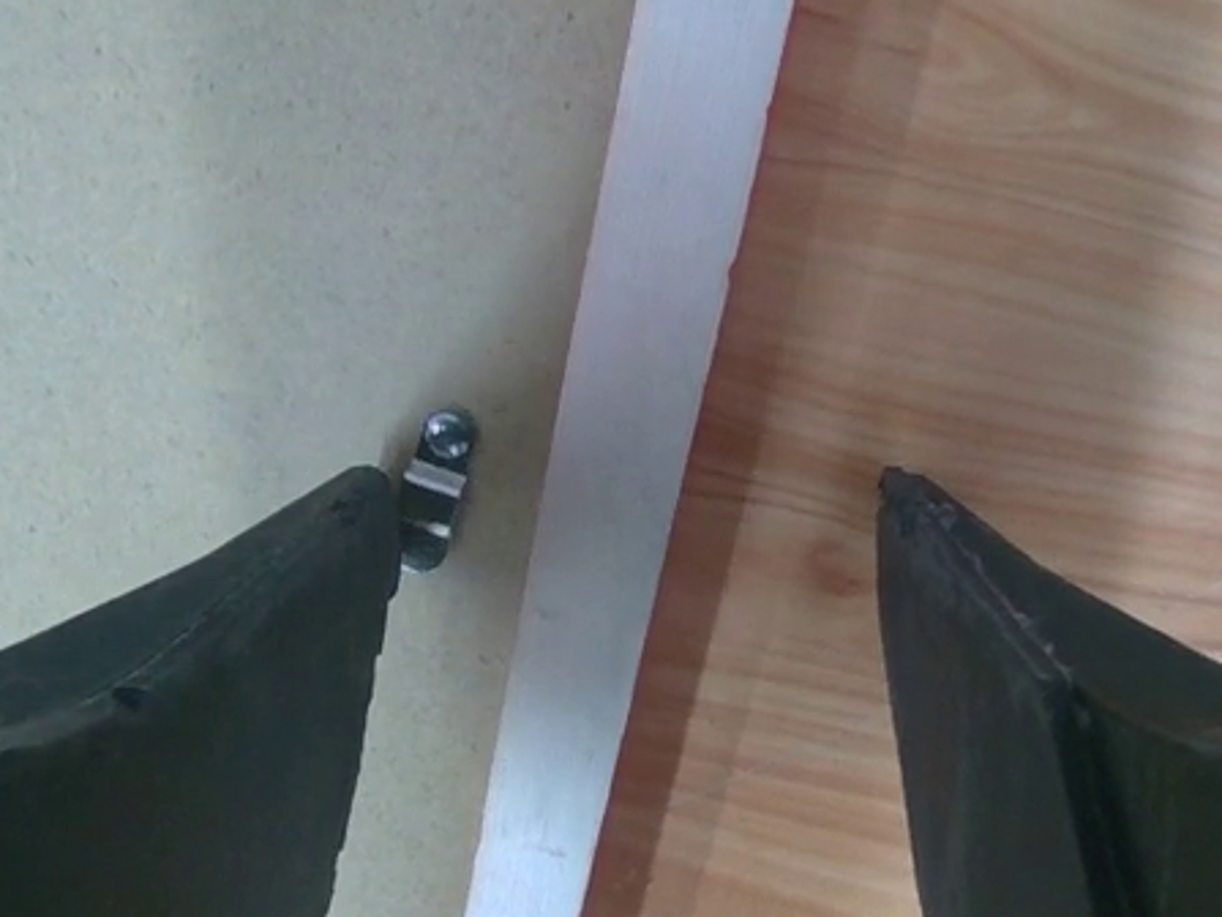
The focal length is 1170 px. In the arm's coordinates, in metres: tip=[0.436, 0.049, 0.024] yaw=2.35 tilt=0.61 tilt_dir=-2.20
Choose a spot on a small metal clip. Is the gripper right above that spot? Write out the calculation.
Small metal clip: at (437, 473)
Where the gripper would land: (623, 500)
Error right in the picture ≈ -0.025 m
Error up in the picture ≈ 0.002 m
Picture right, in the arm's axes = (cos(yaw), sin(yaw)) = (cos(2.35), sin(2.35)) = (-0.703, 0.711)
Picture up, in the arm's axes = (-sin(yaw), cos(yaw)) = (-0.711, -0.703)
Move = error right × picture right + error up × picture up = -0.025 × (-0.703, 0.711) + 0.002 × (-0.711, -0.703) = (0.016, -0.019) m
Goal = tip + move = (0.436, 0.049) + (0.016, -0.019) = (0.452, 0.030) m
Length of the move = √(0.016² + (-0.019)²) = 0.025 m
Lined up (within 0.02 m)? 0.025 ≥ 0.02, so no
